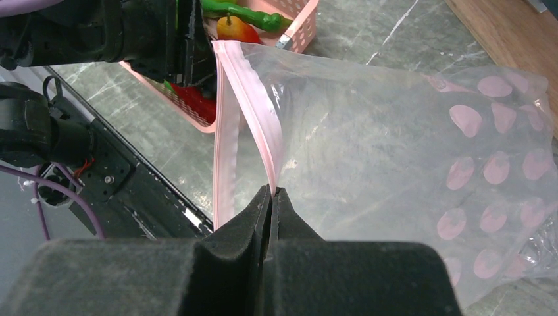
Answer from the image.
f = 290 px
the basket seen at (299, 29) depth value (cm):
32.5
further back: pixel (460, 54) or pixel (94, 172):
pixel (94, 172)
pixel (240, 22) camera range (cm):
36.4
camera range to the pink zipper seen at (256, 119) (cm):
13.5
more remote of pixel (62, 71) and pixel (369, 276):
pixel (62, 71)
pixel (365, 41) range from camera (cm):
38.6
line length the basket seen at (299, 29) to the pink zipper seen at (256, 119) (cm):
23.0
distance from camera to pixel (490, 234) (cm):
32.0
